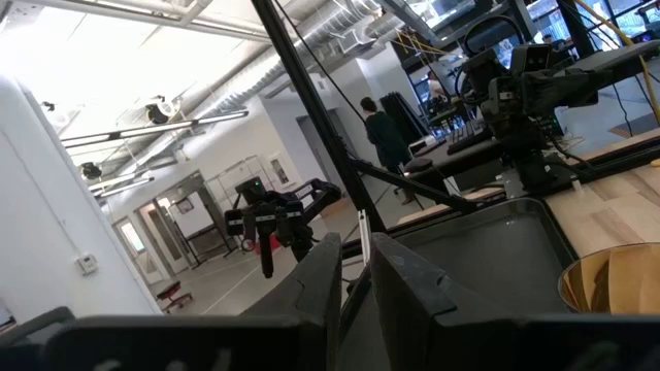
Operator: From the camera, how far is the spot at (212, 221)?
Robot: ~5.40m
Operator: Which has the larger depth value, the spot at (235, 137) or the spot at (630, 226)?
Robot: the spot at (235, 137)
Operator: How long would a straight line from the spot at (551, 292) to the spot at (212, 221) be?
Robot: ~5.45m
Operator: Give the range difference of the spot at (77, 262) relative to the spot at (551, 292).
Robot: ~2.32m
